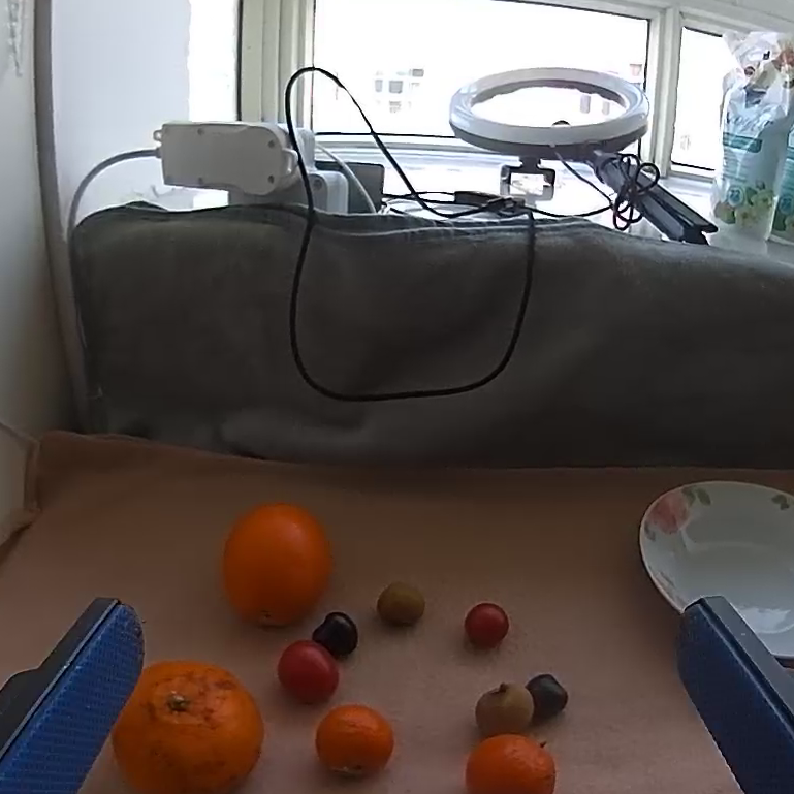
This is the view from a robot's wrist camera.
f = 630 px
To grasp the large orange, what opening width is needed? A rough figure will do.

Approximately 7 cm

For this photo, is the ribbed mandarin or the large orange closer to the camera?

The ribbed mandarin

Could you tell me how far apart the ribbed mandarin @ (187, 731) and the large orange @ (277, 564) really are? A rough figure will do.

Approximately 12 cm

